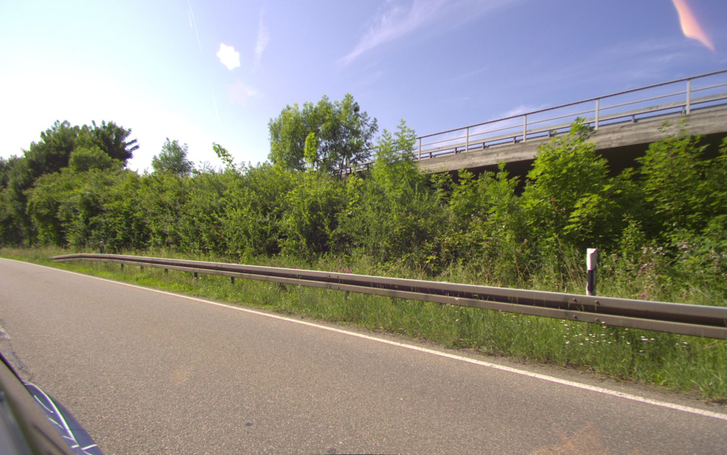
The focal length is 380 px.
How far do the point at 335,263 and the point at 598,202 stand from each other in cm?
653

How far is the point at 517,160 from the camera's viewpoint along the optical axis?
1428cm

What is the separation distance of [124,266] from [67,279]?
180cm

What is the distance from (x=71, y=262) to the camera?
18.3 m

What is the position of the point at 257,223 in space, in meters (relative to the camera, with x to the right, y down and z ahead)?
(-3.57, -0.11, 13.44)

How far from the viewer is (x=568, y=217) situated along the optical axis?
8047 millimetres

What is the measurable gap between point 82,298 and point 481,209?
10.2m

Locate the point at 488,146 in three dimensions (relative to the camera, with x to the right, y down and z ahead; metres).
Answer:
(5.76, -3.43, 16.68)

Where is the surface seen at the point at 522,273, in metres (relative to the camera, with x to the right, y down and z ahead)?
(3.42, 0.94, 7.86)

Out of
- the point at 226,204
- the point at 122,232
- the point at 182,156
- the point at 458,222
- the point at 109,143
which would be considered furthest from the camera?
the point at 109,143

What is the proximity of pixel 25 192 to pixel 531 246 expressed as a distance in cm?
4195

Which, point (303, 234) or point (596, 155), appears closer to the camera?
point (596, 155)

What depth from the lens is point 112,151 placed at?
38469 mm

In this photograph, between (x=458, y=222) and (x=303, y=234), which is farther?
(x=303, y=234)

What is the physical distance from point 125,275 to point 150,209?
6470 millimetres

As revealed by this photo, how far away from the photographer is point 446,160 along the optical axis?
16261 millimetres

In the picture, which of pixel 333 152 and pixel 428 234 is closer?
pixel 428 234

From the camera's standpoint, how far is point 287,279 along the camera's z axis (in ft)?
25.3

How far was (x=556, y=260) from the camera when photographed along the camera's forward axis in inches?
295

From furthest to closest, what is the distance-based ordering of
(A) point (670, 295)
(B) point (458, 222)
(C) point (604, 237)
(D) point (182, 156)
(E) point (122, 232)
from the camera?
(D) point (182, 156)
(E) point (122, 232)
(B) point (458, 222)
(C) point (604, 237)
(A) point (670, 295)

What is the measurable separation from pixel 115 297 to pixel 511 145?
13.7m

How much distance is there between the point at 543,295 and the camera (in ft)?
23.3

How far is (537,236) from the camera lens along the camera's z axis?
9427mm
